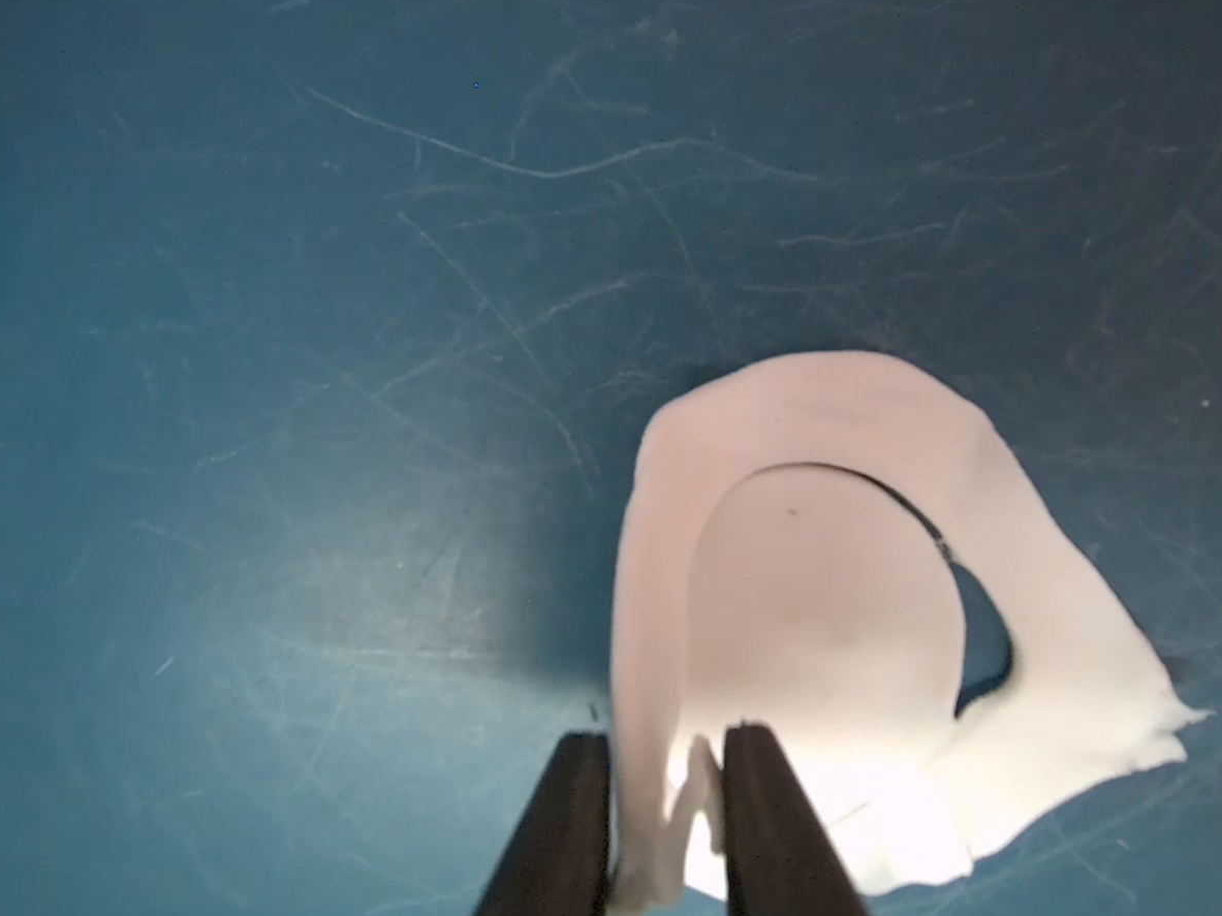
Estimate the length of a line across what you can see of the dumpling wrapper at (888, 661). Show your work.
Physical size ~ 9.7 cm
Opposite edges: (852, 352), (915, 883)
Size in pixels = sqrt((915 - 852)**2 + (883 - 352)**2) = 535 px
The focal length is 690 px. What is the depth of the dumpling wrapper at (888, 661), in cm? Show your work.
Depth = focal length * physical size / size in pixels = 690 * 9.7 / 535 = 12.5 cm
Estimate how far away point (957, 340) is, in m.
0.126
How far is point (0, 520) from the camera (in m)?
0.122
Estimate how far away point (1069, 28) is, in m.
0.123
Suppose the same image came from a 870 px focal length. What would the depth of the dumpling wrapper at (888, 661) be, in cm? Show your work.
Depth = focal length * physical size / size in pixels = 870 * 9.7 / 535 = 15.8 cm
